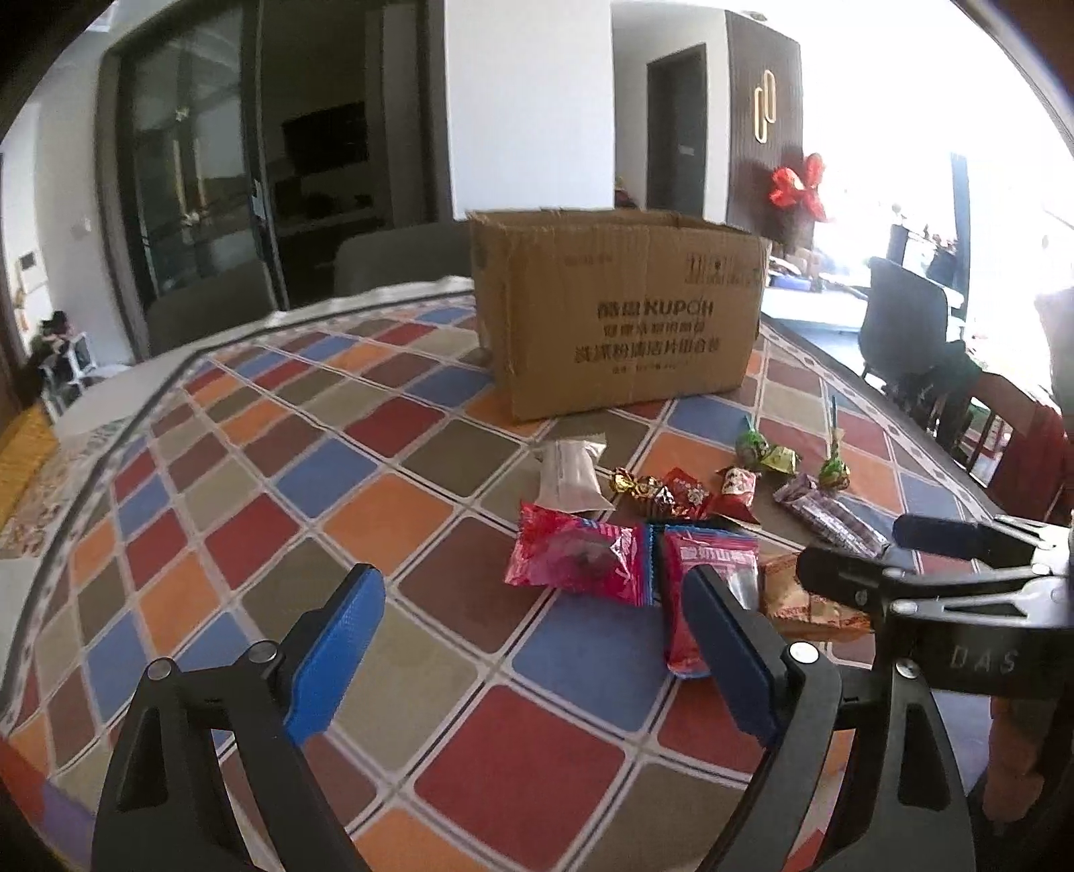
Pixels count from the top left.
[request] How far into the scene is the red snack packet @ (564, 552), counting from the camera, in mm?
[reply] 194
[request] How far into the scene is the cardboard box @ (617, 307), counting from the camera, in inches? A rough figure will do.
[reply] 11
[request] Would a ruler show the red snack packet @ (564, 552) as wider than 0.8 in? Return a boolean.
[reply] True
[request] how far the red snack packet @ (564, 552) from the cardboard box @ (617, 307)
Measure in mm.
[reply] 178
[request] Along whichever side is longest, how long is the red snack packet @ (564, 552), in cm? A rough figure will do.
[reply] 7
